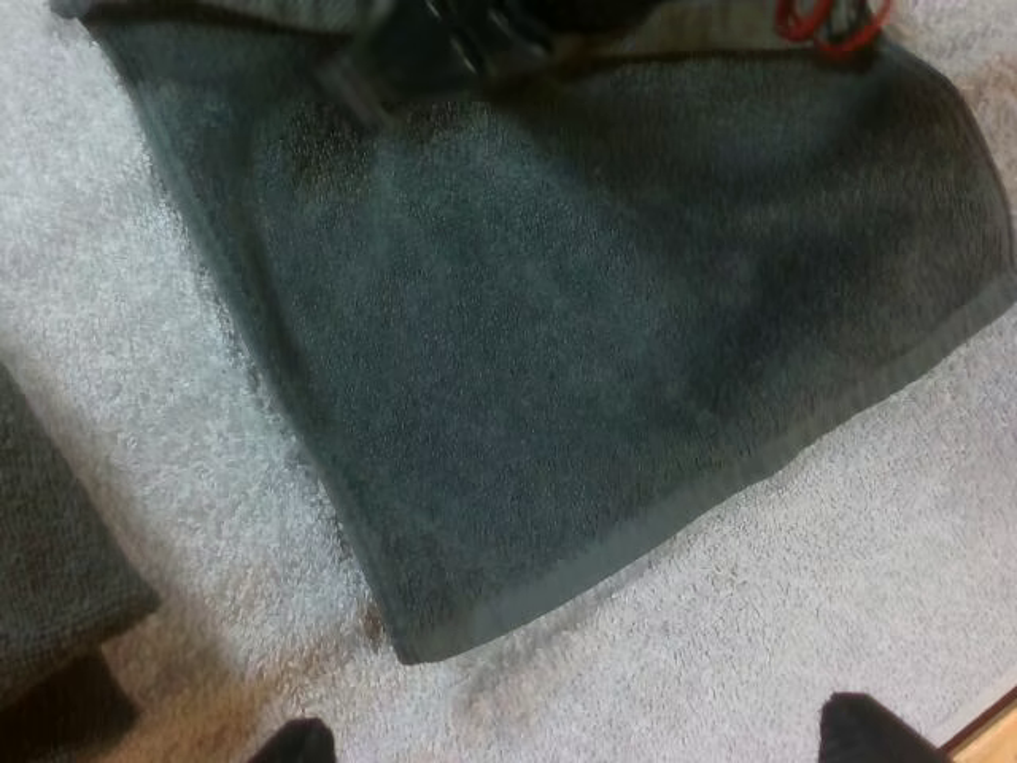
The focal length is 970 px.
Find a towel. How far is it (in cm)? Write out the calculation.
Position in the image: (588, 318)
Endpoints: (249, 348), (824, 62)
Span in the image = √((824 - 249)² + (348 - 62)²) = 642 px
Real span ≈ 23.1 cm
Distance from the camera = focal length · real span / span in the image = 970 · 23.1 / 642 = 34.9 cm
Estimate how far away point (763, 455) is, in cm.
34.1
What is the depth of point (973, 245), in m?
0.368
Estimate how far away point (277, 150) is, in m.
0.315
